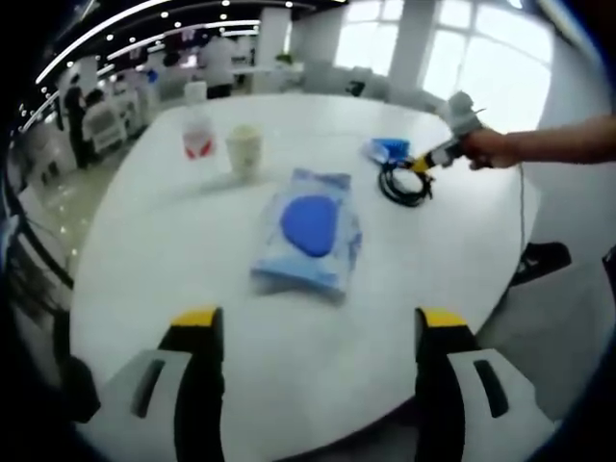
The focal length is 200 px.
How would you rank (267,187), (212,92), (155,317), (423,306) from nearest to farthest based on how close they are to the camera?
(155,317), (423,306), (267,187), (212,92)

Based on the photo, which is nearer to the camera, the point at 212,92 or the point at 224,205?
the point at 224,205

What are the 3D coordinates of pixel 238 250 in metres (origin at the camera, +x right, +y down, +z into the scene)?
(-0.095, 0.029, 0.237)

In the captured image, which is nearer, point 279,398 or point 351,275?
point 279,398

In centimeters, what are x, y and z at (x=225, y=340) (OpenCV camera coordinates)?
(-8.7, 10.9, 16.2)

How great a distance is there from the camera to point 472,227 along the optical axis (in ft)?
1.12

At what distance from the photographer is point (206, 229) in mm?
251

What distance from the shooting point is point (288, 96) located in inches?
34.34

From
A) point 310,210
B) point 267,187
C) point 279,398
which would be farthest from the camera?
point 267,187

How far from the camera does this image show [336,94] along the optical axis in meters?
2.10

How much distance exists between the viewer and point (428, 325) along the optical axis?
88 mm

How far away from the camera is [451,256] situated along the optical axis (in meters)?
0.28

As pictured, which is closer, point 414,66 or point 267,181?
point 267,181

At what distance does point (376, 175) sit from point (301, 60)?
146.38 inches

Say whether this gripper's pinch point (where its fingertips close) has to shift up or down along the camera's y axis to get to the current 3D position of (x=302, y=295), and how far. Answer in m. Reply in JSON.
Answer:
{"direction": "down", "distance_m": 0.022}

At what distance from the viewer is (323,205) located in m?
0.30

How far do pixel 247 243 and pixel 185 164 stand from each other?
0.27 meters

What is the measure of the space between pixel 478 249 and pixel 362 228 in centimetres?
24.4

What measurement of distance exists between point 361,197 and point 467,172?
51.5 cm

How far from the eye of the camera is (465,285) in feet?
0.79

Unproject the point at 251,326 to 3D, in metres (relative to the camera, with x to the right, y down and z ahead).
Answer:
(-0.063, 0.098, 0.177)

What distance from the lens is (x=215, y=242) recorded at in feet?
0.79

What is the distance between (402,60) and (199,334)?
11.268 ft

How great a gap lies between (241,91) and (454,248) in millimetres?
3420

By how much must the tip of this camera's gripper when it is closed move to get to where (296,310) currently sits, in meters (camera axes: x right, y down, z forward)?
(-0.017, 0.035, 0.073)

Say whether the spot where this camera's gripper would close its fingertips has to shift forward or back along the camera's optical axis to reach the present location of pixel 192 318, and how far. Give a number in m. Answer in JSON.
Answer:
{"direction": "back", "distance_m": 0.035}

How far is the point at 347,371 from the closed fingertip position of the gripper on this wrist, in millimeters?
98
